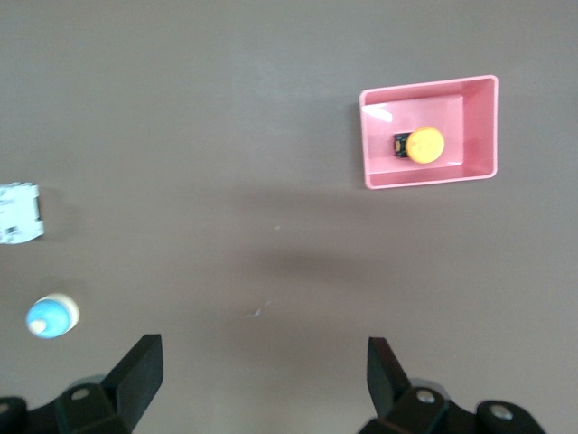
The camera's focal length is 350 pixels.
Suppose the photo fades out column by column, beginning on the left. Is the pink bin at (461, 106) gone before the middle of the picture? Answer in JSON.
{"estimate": "no"}
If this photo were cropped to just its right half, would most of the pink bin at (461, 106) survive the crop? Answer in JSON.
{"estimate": "yes"}
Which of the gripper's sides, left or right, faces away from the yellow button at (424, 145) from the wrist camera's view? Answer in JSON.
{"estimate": "left"}
